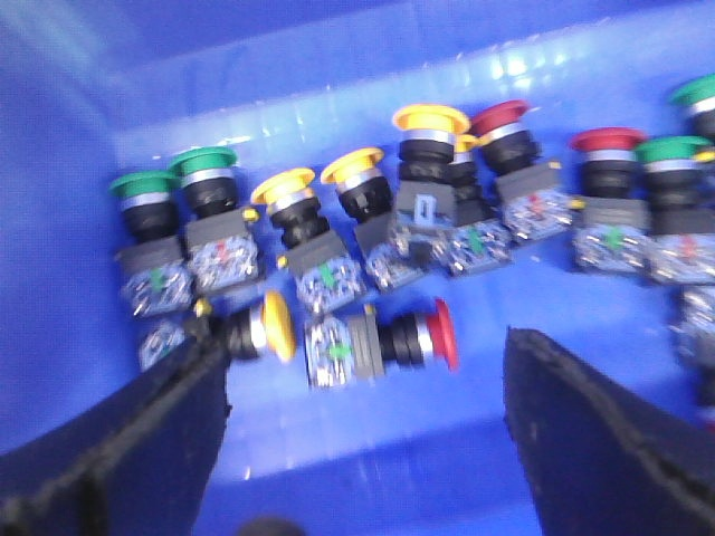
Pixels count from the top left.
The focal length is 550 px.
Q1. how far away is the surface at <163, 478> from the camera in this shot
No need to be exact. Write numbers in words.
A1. nine centimetres

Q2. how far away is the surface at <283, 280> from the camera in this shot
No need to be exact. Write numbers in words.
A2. thirty centimetres

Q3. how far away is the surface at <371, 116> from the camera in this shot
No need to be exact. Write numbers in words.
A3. thirty-two centimetres

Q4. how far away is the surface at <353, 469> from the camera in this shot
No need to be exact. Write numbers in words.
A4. thirty centimetres

